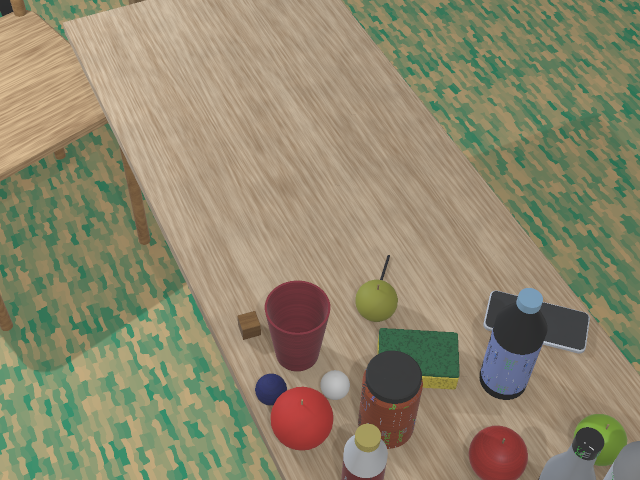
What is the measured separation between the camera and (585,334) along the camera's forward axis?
1333 millimetres

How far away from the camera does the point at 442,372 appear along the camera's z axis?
125.5 cm

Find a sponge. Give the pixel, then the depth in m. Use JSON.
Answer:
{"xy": [427, 352], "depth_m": 1.274}

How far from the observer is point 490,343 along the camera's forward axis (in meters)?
1.219

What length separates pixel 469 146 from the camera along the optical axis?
8.224 ft

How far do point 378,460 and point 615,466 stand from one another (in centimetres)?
27.1

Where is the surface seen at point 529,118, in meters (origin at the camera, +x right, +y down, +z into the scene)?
(0.580, -0.336, 2.580)

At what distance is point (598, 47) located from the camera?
109.38 inches

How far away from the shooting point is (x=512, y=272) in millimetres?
1410

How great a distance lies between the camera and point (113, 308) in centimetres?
215.2

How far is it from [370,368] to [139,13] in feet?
3.147

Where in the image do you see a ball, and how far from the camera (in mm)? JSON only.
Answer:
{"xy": [335, 385], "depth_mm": 1239}

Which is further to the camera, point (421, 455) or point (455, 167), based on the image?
point (455, 167)

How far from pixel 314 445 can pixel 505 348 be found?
0.272 m

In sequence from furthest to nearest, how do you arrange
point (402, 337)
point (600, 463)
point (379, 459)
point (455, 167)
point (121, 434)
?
point (121, 434) → point (455, 167) → point (402, 337) → point (600, 463) → point (379, 459)

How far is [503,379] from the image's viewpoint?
4.049ft

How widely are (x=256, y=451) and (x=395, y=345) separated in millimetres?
756

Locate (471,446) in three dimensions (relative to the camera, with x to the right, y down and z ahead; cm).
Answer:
(19.2, 26.1, 118.0)

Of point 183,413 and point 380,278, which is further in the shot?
point 183,413
